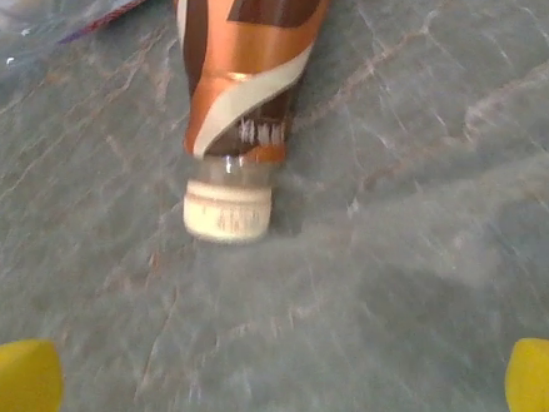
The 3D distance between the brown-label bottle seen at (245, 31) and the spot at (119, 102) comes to 10.7 cm.
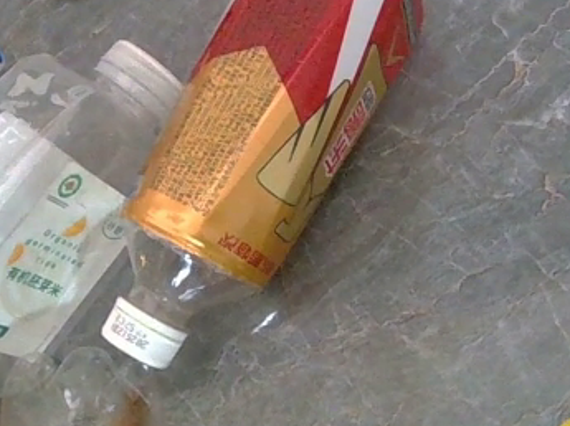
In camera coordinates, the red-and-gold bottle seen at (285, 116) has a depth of 23.0 cm.
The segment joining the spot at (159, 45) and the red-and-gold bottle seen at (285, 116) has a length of 15.2 cm.
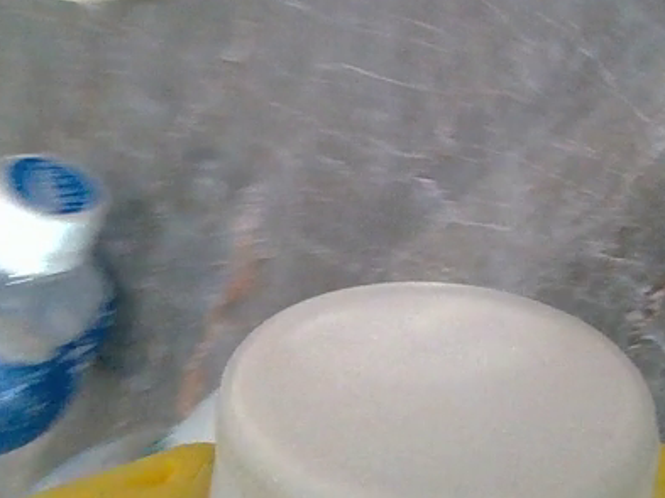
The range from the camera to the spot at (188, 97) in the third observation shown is 20.4 cm.
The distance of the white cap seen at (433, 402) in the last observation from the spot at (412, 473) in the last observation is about 1.0 cm.
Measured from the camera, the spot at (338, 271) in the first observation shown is 18.3 cm away.
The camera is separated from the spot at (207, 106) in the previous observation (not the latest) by 23.6 cm.
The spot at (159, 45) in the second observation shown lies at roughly 35.1 cm from the camera.
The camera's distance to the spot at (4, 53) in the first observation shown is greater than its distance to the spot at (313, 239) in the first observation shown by 5.6 cm.
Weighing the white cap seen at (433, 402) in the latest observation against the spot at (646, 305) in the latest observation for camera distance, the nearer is the white cap seen at (433, 402) in the latest observation.
